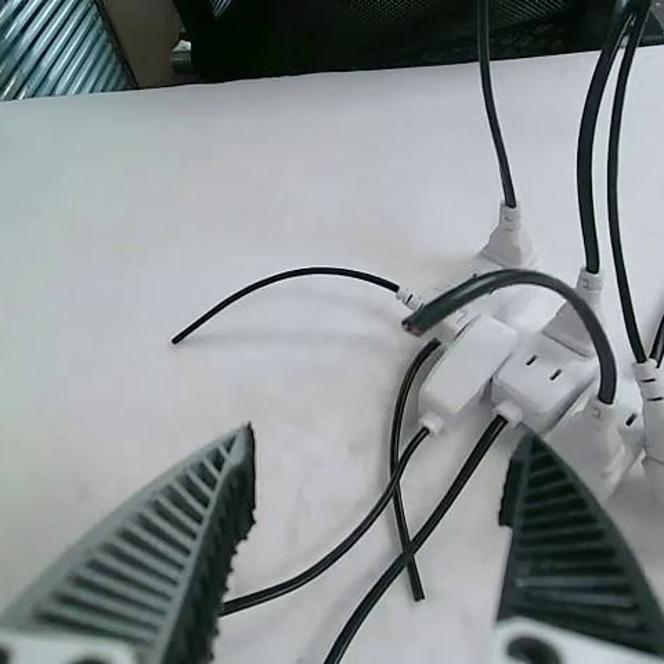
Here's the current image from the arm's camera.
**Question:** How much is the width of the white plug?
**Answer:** 0.8 inches

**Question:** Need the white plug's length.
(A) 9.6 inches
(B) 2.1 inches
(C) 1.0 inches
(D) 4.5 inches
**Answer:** (B) 2.1 inches

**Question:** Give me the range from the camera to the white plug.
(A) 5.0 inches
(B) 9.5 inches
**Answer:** (B) 9.5 inches

